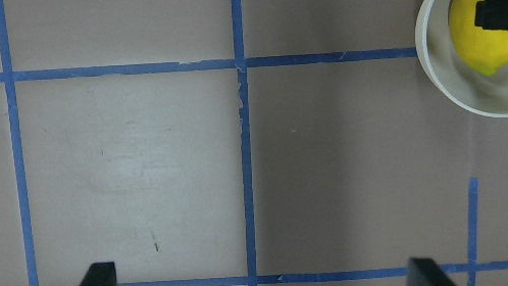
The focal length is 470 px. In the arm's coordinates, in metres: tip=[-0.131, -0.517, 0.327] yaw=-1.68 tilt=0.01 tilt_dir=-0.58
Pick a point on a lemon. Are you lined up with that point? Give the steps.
Lemon: at (486, 49)
Spot straight below the gripper: (235, 121)
Gap right in the picture ≈ 0.228 m
Gap up in the picture ≈ 0.069 m
Picture right, in the arm's axes = (cos(yaw), sin(yaw)) = (cos(-1.68), sin(-1.68)) = (-0.109, -0.994)
Picture up, in the arm's axes = (-sin(yaw), cos(yaw)) = (0.994, -0.109)
Move = gap right × picture right + gap up × picture up = 0.228 × (-0.109, -0.994) + 0.069 × (0.994, -0.109) = (0.044, -0.234) m
New position = tip + move = (-0.131, -0.517) + (0.044, -0.234) = (-0.087, -0.751) m
Distance to move = √(0.044² + (-0.234)²) = 0.238 m
Lined up (within 0.02 m)? 0.238 ≥ 0.02, so no
